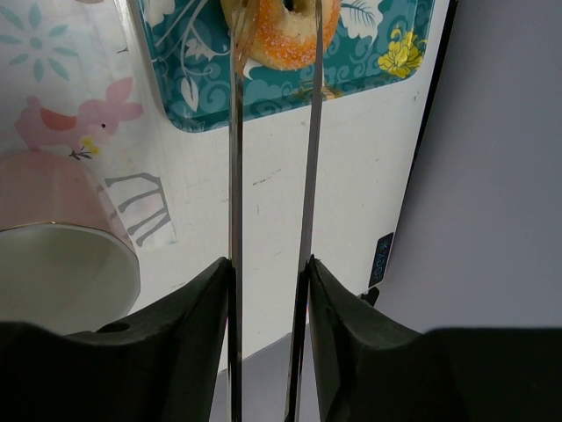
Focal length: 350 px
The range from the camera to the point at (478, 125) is 38.8 centimetres.
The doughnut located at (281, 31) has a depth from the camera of 23.1 centimetres.
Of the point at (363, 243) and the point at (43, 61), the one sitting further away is the point at (363, 243).
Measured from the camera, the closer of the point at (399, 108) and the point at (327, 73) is the point at (327, 73).
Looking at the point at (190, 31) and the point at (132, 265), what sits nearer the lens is the point at (132, 265).
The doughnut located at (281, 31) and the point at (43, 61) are 14.8 centimetres apart.
